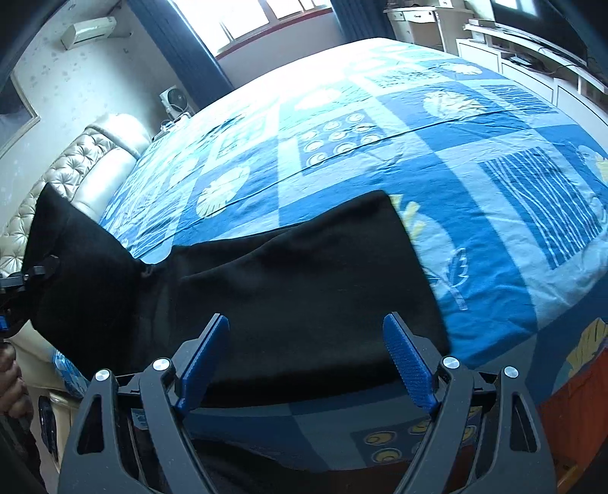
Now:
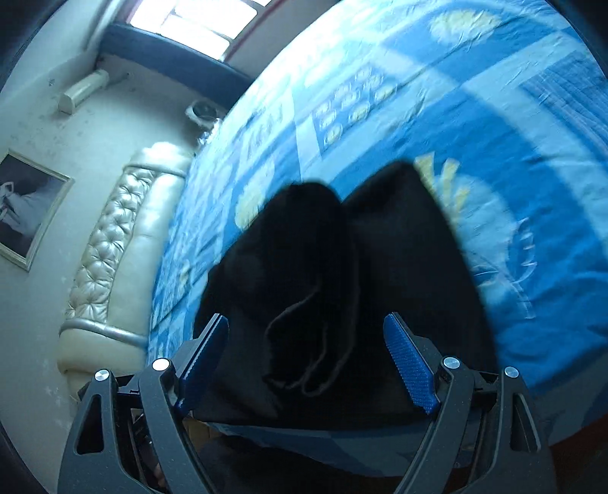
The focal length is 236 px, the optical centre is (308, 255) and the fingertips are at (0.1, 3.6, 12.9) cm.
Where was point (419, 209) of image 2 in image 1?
[391, 227]
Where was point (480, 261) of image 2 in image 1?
[427, 271]
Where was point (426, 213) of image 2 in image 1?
[395, 231]
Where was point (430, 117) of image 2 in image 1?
[406, 169]
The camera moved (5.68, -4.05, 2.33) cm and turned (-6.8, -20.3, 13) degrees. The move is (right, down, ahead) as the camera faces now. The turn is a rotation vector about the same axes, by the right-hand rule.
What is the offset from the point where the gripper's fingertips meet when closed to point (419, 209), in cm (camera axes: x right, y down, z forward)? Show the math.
In image 1: (391, 227)
Lens distortion: small
With the camera's turn undone = (391, 227) rotated by (6.8, 20.3, -13) degrees = (492, 155)
Disparity in x = 492 - 419 = 73 px
Pixels from centre = 492 - 308 = 184 px
Depth = (focal length * move right - pixels from centre * move ahead) / disparity = (236 * 5.68 - 184 * 2.33) / 73 = (1340.48 - 428.72) / 73 = 911.76 / 73 = 12.5 cm
Right of the camera ~ 6.5 cm
Down from the camera ~ -2.7 cm
From the fingertips = (right, down, depth) - fingertips = (6.5, -2.7, 12.5) - (0.1, 3.6, 12.9) = (6.4, -6.3, -0.4) cm
Would the fingertips close on that exact spot? no
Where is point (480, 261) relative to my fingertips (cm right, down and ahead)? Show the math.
In image 1: (427, 271)
Lens distortion: too large to triangulate
Depth by eye ~ 11.5 cm
Right of the camera ~ 10.5 cm
Down from the camera ~ 0.3 cm
From the fingertips = (right, down, depth) - fingertips = (10.5, 0.3, 11.5) - (0.1, 3.6, 12.9) = (10.4, -3.3, -1.4) cm
Would the fingertips close on that exact spot? no
